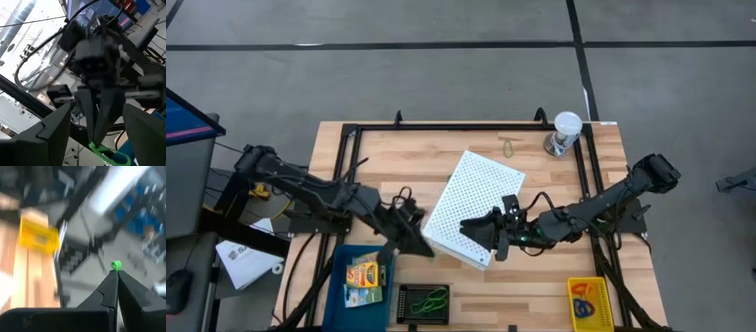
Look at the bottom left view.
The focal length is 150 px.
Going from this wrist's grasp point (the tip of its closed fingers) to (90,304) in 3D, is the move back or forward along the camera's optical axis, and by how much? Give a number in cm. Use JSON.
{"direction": "back", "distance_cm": 4.7}

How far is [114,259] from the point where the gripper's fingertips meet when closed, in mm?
3293

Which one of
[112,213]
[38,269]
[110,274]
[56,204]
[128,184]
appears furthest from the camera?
[112,213]

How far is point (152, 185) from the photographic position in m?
4.864

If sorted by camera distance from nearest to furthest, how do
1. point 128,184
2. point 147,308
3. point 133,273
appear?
point 147,308
point 133,273
point 128,184

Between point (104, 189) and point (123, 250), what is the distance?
6.938ft

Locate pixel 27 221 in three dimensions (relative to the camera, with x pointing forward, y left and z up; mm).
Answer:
(615, 210, 106)

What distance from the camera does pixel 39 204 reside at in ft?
2.006

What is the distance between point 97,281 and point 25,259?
1904 mm

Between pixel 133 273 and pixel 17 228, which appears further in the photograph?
pixel 133 273

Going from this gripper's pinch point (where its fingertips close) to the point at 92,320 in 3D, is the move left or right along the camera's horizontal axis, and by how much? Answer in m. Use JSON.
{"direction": "left", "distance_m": 0.024}

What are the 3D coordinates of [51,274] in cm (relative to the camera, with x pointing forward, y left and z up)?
(55.7, 10.9, -9.2)

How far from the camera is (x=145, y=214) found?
16.655 ft

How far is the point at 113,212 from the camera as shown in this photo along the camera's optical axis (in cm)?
533.5

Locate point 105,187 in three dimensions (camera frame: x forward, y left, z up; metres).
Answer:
(4.728, -0.723, 1.969)

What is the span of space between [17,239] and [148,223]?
5347 millimetres

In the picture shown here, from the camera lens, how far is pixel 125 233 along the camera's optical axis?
520.6cm

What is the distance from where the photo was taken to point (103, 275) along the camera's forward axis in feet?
8.421

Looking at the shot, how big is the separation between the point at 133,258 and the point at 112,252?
2.978 ft

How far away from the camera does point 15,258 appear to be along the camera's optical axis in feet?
1.700

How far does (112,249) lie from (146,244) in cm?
88.2

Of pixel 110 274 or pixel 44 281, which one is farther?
pixel 44 281

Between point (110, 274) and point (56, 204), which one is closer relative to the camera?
point (110, 274)

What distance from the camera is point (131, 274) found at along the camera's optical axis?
3254mm

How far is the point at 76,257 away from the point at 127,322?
0.741 metres

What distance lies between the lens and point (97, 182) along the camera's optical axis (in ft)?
1.933

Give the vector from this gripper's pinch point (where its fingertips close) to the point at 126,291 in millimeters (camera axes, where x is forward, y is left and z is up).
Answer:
(-31, 3, -2)
